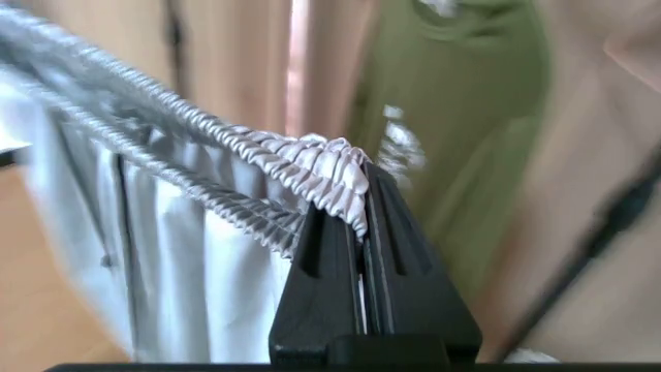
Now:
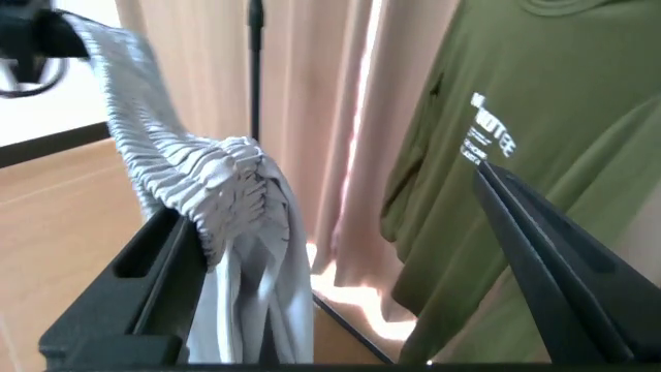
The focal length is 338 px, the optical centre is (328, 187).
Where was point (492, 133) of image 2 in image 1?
[399, 145]
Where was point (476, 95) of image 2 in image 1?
[387, 107]
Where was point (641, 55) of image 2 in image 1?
[497, 83]
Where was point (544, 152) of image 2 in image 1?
[440, 165]
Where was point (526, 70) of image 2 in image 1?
[422, 88]
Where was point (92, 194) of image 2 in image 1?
[13, 227]
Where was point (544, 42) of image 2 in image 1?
[433, 64]
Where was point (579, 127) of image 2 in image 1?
[462, 144]
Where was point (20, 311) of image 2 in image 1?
out of view
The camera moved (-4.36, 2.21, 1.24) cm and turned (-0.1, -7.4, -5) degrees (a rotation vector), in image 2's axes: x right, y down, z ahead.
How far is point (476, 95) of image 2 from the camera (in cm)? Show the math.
Match in image 1: (387, 107)
Lens distortion: small
With the camera's turn undone = (387, 107) rotated by (0.1, 7.4, 5) degrees = (440, 111)
Disparity in x = 440 − 476 = -36 px
Pixels from centre = 440 − 328 = 112 px
Depth = (focal length × move right − pixels from centre × move ahead) ÷ disparity = (338 × (-4.36) − 112 × 1.24) ÷ (-36) = (-1473.68 − 138.88) ÷ (-36) = -1612.56 ÷ (-36) = 44.8 cm
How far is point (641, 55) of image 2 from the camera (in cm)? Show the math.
Match in image 1: (497, 83)
Lens distortion: small
With the camera's turn undone = (497, 83) rotated by (0.1, 7.4, 5) degrees = (565, 92)
Disparity in x = 565 − 641 = -76 px
Pixels from centre = 565 − 328 = 237 px
Depth = (focal length × move right − pixels from centre × move ahead) ÷ disparity = (338 × (-4.36) − 237 × 1.24) ÷ (-76) = (-1473.68 − 293.88) ÷ (-76) = -1767.56 ÷ (-76) = 23.3 cm
